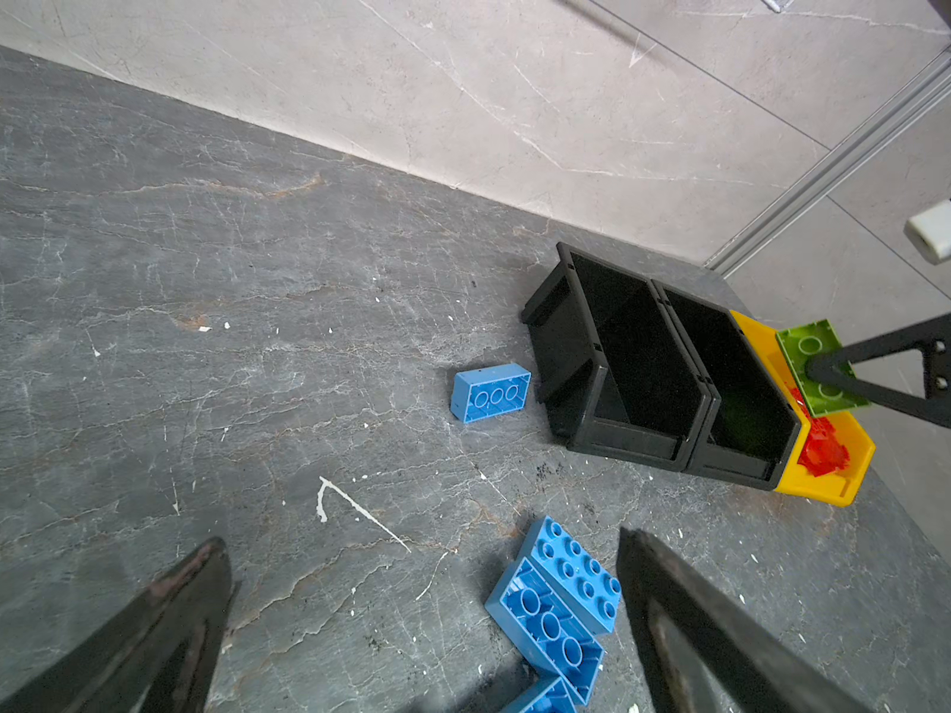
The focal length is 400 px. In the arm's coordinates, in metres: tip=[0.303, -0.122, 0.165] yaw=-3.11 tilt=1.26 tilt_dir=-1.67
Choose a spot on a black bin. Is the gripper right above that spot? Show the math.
Black bin: at (623, 392)
Spot straight below the gripper: (313, 665)
Gap right in the picture ≈ 0.274 m
Gap up in the picture ≈ 0.218 m
Picture right, in the arm's axes = (cos(yaw), sin(yaw)) = (cos(-3.11), sin(-3.11)) = (-1.000, -0.032)
Picture up, in the arm's axes = (-sin(yaw), cos(yaw)) = (0.032, -1.000)
Move = gap right · picture right + gap up · picture up = 0.274 · (-1.000, -0.032) + 0.218 · (0.032, -1.000) = (-0.267, -0.227) m
Goal = tip + move = (0.303, -0.122) + (-0.267, -0.227) = (0.036, -0.349) m
Length of the move = √((-0.267)² + (-0.227)²) = 0.350 m
Lined up (within 0.02 m)? 0.350 ≥ 0.02, so no
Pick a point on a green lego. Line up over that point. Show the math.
Green lego: at (806, 340)
Spot straight below the gripper: (313, 665)
Gap right in the picture ≈ 0.362 m
Gap up in the picture ≈ 0.208 m
Picture right, in the arm's axes = (cos(yaw), sin(yaw)) = (cos(-3.11), sin(-3.11)) = (-1.000, -0.032)
Picture up, in the arm's axes = (-sin(yaw), cos(yaw)) = (0.032, -1.000)
Move = gap right · picture right + gap up · picture up = 0.362 · (-1.000, -0.032) + 0.208 · (0.032, -1.000) = (-0.355, -0.220) m
Goal = tip + move = (0.303, -0.122) + (-0.355, -0.220) = (-0.052, -0.342) m
Length of the move = √((-0.355)² + (-0.220)²) = 0.418 m
Lined up to begin with (within 0.02 m)? 0.418 ≥ 0.02, so no
